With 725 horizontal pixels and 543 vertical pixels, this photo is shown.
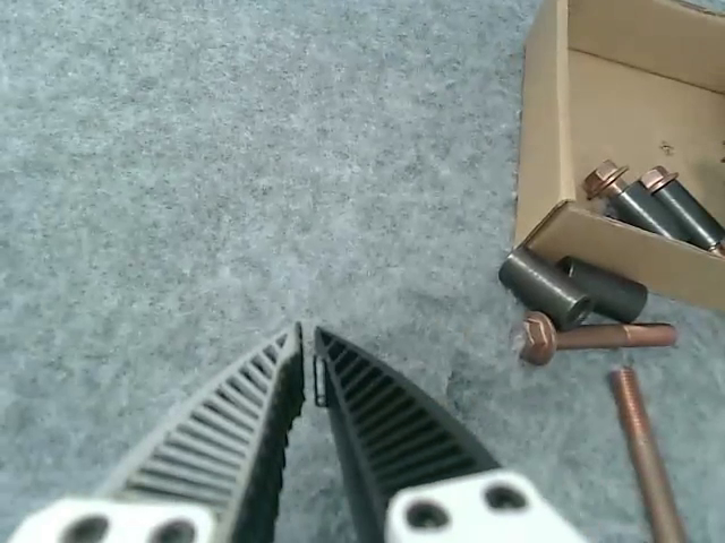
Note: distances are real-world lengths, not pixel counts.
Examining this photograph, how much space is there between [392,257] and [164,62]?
0.461 feet

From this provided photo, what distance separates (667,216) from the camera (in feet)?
0.711

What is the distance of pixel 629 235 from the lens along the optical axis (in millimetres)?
188

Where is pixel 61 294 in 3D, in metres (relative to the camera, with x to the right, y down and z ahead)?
(-0.102, 0.007, 0.175)

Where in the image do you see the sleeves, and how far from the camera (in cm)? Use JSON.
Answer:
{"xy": [546, 289], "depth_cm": 19.2}

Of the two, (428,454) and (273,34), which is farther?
(273,34)

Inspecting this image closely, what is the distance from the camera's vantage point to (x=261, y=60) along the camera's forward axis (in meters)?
0.246

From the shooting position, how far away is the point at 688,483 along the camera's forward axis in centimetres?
17.8

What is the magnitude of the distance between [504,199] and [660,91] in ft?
0.413

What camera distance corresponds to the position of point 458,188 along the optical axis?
0.226m

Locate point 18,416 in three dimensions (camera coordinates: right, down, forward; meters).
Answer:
(-0.103, 0.043, 0.154)

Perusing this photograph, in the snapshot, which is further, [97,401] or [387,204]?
[387,204]

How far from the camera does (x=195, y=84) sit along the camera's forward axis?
0.761ft

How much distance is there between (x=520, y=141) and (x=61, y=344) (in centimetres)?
21.0

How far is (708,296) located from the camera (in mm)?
209

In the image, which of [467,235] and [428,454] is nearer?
[428,454]

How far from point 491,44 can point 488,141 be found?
0.072m

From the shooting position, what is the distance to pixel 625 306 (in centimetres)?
20.0
